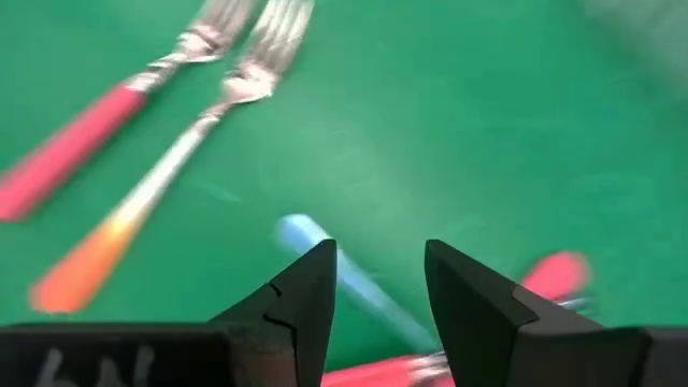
The pink handle at pixel <554, 273> is to the right of the end effector, true? yes
Given the gripper's current pointing direction, how far ahead of the fingertips is the teal handle at pixel <302, 231> in mm? Tell me briefly. Roughly 70 millimetres.
Which side would I find the teal handle at pixel <302, 231> on relative to my fingers, left or right? Tell me briefly. Left, judging by the image.
on the wrist cam picture how far up or down is the pink handle at pixel <554, 273> from where the fingers aim
Report lengths in mm. Answer in a sentence. Go 44 millimetres down.
